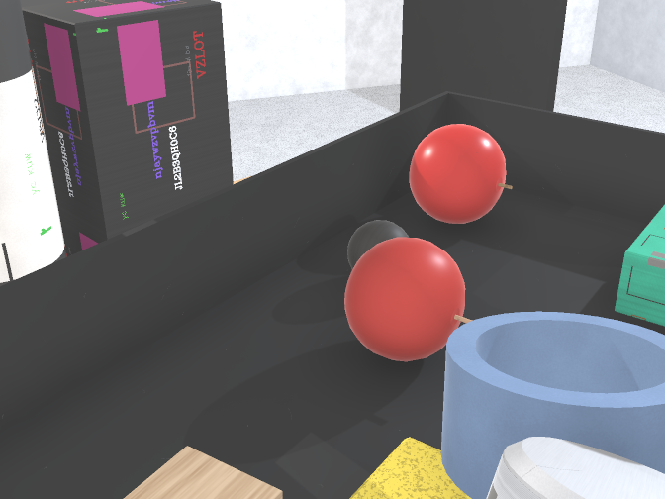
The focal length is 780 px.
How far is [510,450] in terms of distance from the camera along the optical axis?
226mm

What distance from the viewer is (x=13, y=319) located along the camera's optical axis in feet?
1.241

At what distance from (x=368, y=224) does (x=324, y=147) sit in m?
0.074

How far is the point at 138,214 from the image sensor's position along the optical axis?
509 mm

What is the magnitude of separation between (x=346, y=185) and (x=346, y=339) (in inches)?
6.05

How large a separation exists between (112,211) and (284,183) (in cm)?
11.0

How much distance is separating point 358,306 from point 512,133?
295 mm

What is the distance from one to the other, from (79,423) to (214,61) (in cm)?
24.4

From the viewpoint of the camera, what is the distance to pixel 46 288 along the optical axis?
0.388 m

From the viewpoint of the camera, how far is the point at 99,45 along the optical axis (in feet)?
1.486

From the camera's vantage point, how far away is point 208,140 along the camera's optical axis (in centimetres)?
53.0

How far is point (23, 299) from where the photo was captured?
38.0 cm

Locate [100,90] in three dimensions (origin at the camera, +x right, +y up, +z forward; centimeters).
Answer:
(-13.5, 9.3, 46.2)

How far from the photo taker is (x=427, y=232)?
588 mm

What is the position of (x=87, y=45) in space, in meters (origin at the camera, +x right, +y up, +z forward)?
(-0.138, 0.115, 0.448)

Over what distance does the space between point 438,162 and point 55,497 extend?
13.17 inches

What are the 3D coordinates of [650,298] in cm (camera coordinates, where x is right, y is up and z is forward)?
(19.3, -3.0, 46.6)

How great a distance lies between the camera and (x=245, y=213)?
1.620ft
